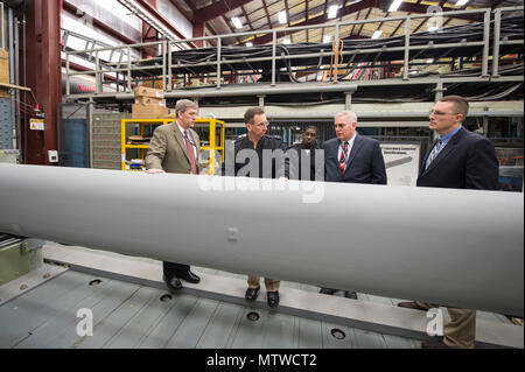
[INFO] the man wearing glasses at [456, 173] maximum length: 1.80 m
[INFO] the man with white hair at [352, 162] distance from the man wearing glasses at [456, 173]: 0.86 m
[INFO] the man with white hair at [352, 162] len: 1.70 m
